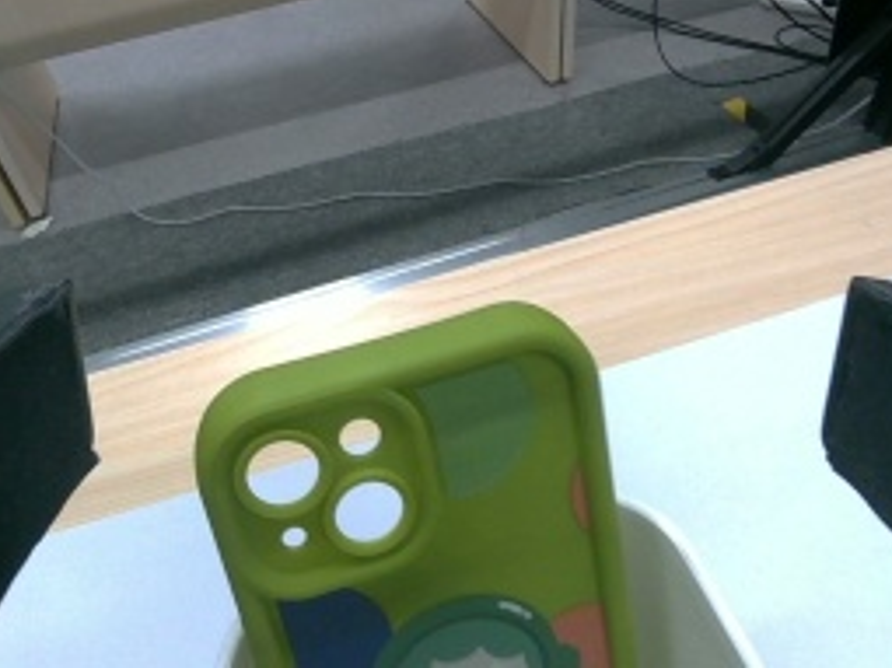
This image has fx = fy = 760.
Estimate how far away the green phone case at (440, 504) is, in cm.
14.0
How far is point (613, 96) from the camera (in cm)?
168.9
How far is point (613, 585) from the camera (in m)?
0.153
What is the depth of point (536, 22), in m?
1.731
